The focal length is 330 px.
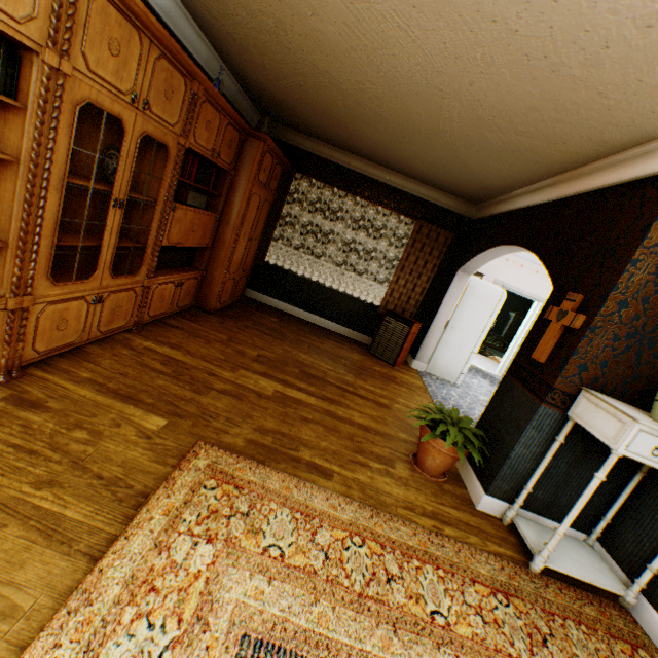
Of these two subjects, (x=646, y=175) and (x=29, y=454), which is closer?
(x=29, y=454)

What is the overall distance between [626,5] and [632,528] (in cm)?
349

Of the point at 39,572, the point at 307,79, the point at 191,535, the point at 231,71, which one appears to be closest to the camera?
the point at 39,572

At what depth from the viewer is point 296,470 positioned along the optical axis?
8.24 ft

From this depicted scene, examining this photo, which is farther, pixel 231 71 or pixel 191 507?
pixel 231 71

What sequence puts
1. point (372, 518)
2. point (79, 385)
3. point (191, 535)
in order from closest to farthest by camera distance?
point (191, 535) → point (372, 518) → point (79, 385)

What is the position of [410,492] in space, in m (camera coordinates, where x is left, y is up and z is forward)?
(-0.69, -1.39, 2.78)

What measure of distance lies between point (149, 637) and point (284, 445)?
4.97 feet

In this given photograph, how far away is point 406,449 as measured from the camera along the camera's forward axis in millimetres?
3430

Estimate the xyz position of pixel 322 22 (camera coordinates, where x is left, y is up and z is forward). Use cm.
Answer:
(5, 243, 261)

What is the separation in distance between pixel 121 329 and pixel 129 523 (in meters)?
2.22

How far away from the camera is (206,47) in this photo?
150 inches

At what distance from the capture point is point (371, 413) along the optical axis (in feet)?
12.8

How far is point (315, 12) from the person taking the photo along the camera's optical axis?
8.32 ft

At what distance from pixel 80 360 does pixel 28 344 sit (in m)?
0.46

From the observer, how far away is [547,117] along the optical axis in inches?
105

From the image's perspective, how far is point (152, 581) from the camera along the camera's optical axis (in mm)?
1441

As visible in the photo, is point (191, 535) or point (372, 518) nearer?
point (191, 535)

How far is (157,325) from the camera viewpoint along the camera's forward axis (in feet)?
12.9

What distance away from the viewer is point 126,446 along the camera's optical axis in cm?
212

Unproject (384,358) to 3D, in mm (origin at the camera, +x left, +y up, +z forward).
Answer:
(-1029, -548, 6152)

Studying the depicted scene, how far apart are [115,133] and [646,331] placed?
4.53 metres

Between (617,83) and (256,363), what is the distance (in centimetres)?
384
